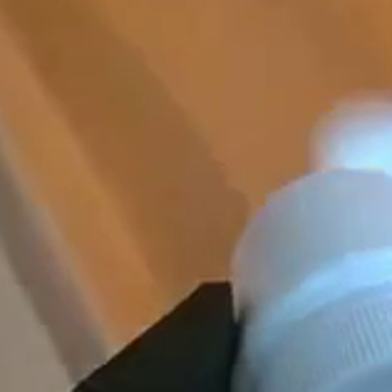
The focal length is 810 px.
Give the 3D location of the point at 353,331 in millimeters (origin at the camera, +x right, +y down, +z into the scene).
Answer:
(15, 13, 76)

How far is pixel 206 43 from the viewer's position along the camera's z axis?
0.328 metres

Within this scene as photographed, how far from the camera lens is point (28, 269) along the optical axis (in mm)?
317

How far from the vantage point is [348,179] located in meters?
0.126

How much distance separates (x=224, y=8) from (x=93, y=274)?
4.68 inches

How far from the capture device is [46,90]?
339mm

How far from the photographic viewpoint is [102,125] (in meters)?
0.327

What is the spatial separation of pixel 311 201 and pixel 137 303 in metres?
0.191

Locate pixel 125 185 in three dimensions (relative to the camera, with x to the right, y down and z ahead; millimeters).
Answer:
(-26, -5, 317)

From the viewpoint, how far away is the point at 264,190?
0.302 metres

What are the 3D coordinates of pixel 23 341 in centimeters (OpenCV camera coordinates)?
(-6.1, 5.3, 30.8)

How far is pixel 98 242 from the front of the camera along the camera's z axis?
31.3 cm

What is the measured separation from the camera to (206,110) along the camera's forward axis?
1.045 ft

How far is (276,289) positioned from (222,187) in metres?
0.216

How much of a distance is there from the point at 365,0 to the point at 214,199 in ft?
0.331

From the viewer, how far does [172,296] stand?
0.299 m
